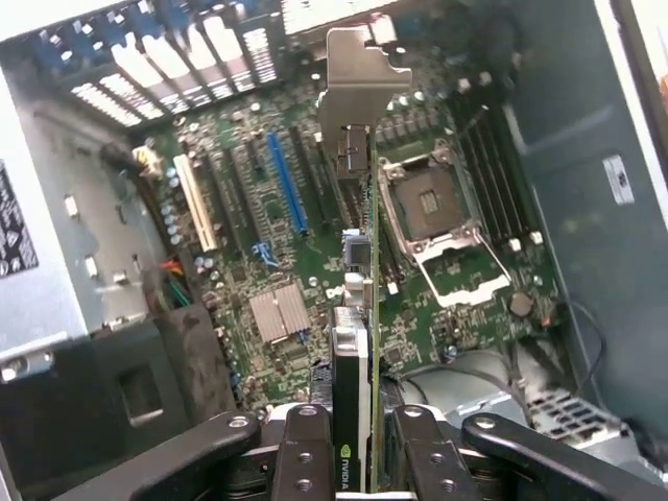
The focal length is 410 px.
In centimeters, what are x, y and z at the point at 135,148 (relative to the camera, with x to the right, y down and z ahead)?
(-16.7, -9.0, 34.4)

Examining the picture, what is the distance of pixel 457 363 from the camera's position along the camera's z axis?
1.231 feet

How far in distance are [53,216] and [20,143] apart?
4.3cm

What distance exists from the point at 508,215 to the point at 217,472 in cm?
34.5

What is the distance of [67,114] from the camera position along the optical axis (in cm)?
27.6

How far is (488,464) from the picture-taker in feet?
0.307

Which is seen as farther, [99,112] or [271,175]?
[271,175]

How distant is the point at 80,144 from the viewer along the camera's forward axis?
28.2 centimetres

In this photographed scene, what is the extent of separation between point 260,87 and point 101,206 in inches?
6.74

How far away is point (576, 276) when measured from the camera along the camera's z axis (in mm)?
344

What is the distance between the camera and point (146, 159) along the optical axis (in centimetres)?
34.1

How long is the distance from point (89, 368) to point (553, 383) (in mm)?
388

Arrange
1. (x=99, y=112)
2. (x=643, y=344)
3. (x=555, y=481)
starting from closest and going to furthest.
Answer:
1. (x=555, y=481)
2. (x=643, y=344)
3. (x=99, y=112)

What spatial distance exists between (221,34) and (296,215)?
0.490 feet

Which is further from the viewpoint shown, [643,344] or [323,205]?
[323,205]

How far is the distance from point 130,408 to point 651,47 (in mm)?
356

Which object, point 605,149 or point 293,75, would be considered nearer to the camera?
point 605,149

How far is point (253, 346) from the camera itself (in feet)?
1.213

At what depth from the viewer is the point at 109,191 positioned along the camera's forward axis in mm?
302

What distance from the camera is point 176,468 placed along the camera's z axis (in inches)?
3.15

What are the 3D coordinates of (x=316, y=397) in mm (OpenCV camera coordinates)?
(-5, 44, 126)

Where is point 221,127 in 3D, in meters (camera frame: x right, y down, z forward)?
(-0.100, -0.115, 0.369)

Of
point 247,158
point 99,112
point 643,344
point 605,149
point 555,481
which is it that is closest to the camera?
point 555,481
